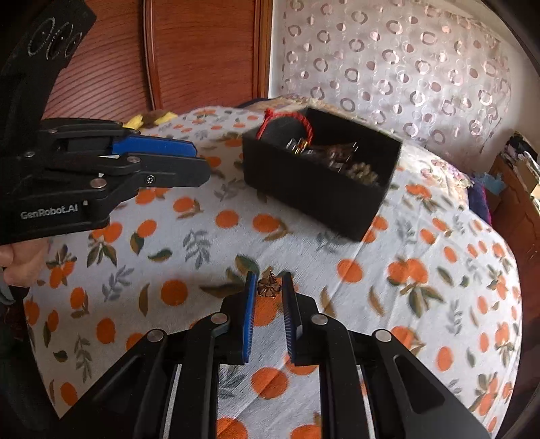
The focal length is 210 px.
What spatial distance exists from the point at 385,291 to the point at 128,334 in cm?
18.8

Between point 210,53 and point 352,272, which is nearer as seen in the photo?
point 352,272

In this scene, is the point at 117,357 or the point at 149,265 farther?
the point at 149,265

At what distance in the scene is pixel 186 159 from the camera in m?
0.10

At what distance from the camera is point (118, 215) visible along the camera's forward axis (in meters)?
0.18

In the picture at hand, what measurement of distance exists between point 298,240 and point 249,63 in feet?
4.21

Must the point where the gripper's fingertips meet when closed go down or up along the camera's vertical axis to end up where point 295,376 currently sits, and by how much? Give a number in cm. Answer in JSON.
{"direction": "down", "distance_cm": 5.0}

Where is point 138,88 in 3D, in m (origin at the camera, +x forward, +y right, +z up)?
(0.586, -0.536, 0.572)

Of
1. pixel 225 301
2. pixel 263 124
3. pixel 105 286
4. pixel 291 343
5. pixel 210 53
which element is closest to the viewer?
pixel 291 343

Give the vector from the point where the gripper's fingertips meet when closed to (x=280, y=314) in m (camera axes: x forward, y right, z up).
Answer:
(-0.005, 0.006, -0.019)

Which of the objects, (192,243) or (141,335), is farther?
(192,243)

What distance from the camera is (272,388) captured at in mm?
93

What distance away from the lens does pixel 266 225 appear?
0.567 ft

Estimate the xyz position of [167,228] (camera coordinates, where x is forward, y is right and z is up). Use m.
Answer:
(0.168, -0.089, 0.000)

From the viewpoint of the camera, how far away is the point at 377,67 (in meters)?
1.23

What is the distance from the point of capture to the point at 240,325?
0.255 ft

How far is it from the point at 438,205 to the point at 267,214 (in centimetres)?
22.4

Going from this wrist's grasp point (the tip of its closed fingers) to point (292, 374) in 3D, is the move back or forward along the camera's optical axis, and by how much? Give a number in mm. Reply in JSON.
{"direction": "back", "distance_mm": 30}

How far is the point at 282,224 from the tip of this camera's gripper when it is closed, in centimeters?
6.1

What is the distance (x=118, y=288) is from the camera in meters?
0.13

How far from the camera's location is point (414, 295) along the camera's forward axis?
130 mm

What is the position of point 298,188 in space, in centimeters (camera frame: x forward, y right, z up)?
(16.7, 2.4, 3.2)

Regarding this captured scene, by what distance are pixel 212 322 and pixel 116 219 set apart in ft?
0.57

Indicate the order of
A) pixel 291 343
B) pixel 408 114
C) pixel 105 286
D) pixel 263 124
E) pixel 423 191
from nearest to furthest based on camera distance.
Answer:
pixel 291 343 → pixel 105 286 → pixel 263 124 → pixel 423 191 → pixel 408 114

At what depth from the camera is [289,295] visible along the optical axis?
9.7 centimetres

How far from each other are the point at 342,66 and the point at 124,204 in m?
2.09

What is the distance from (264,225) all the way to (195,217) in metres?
0.06
